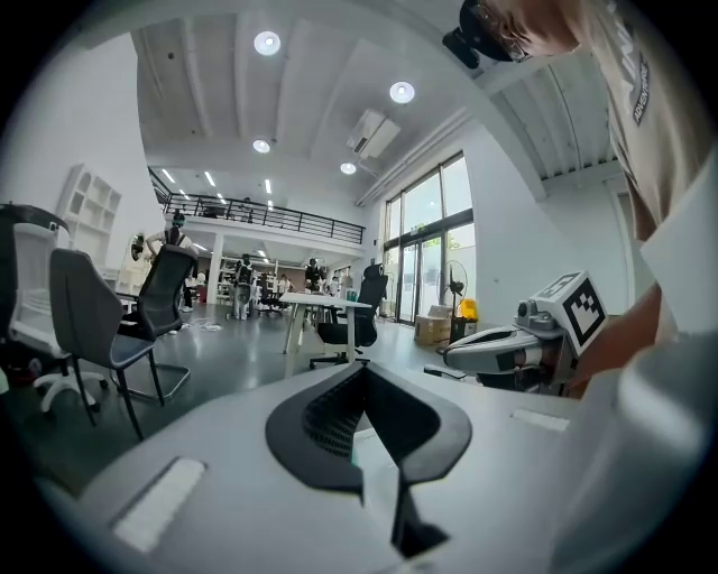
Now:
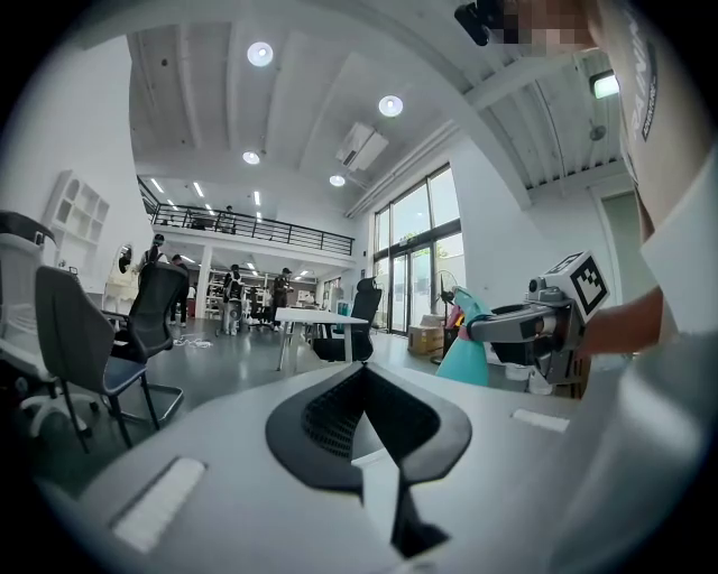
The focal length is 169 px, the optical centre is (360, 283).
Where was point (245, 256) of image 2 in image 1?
[256, 243]
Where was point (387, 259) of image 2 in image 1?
[397, 248]
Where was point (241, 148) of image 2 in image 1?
[252, 137]
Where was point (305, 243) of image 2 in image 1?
[315, 231]
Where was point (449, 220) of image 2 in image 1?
[461, 210]
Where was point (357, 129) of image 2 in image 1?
[368, 116]
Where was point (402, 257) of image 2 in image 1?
[412, 246]
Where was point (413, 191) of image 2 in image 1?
[425, 179]
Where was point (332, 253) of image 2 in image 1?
[343, 242]
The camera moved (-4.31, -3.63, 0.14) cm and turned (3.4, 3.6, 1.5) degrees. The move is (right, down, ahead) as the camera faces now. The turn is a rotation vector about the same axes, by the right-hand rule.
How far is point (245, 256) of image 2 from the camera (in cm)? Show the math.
In image 1: (256, 243)
Lens distortion: too large to triangulate
Depth by eye ≈ 506.2 cm
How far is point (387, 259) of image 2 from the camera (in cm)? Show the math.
In image 1: (397, 248)
Lens distortion: small
Without the rotation = (397, 248) rotated by (-3.4, -3.6, -1.5) degrees = (385, 258)
Shift in x = 385 - 387 = -2 px, too small to triangulate
Depth by eye ≈ 534.7 cm
